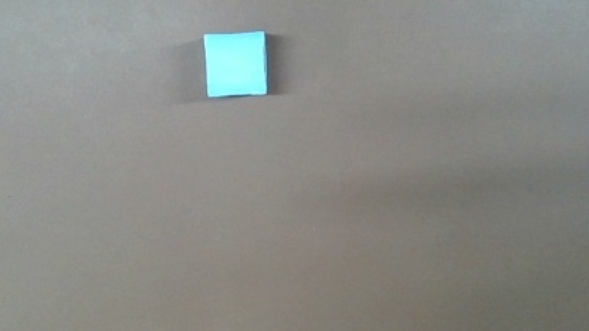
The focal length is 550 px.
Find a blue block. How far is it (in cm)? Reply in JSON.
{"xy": [236, 57], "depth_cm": 53.8}
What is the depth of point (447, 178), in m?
0.61
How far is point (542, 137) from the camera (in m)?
0.60
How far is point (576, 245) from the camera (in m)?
0.62
